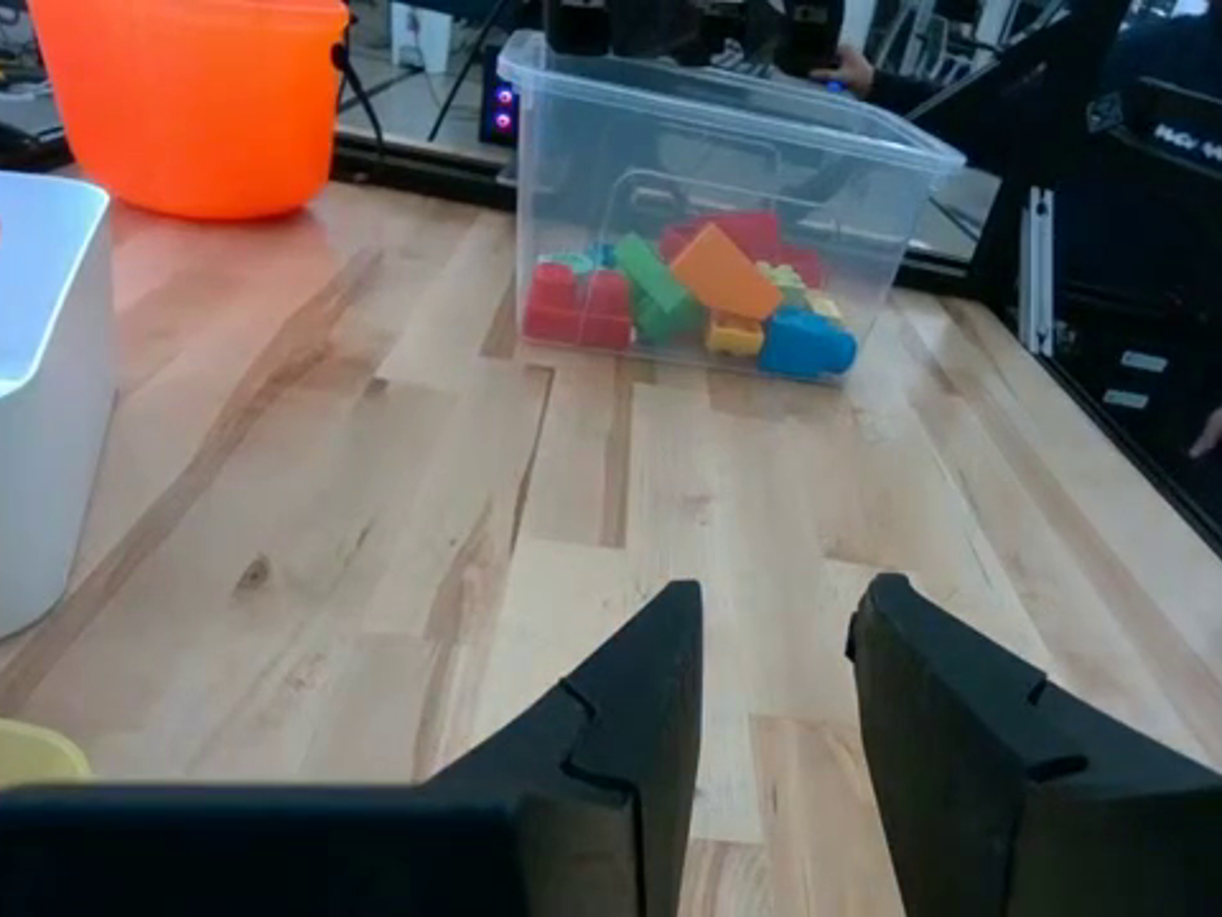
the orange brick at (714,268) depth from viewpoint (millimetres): 471
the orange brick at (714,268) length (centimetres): 6.2
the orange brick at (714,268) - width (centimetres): 3.5
